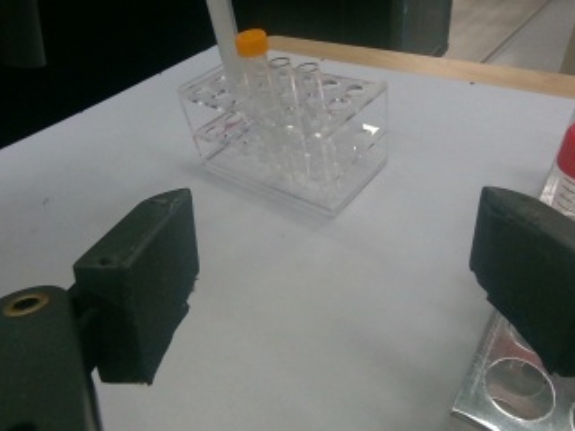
Give the 3D distance separating the spot at (493, 316) and the spot at (70, 316). Roughly is fine.
0.13 meters.
Give the 3D distance separating the spot at (308, 403) and the spot at (505, 33). Roughly is fine.
2.74 meters.
Give the 3D distance separating the spot at (491, 223) and the spot at (223, 361). Roughly is fine.
0.18 meters.
Can you tell how much farther the camera is from the spot at (505, 33) than from the spot at (223, 361)? Roughly is fine.
2.06 meters.
Which is farther from the spot the photo was taken from, the spot at (308, 403) or the spot at (184, 254)?
The spot at (308, 403).
Less than 0.2 meters from the camera: is that where the spot at (491, 223) is? Return a boolean.
True
So how far away from us is the spot at (70, 316) in this picture? Roughly is fine.
0.06 meters.
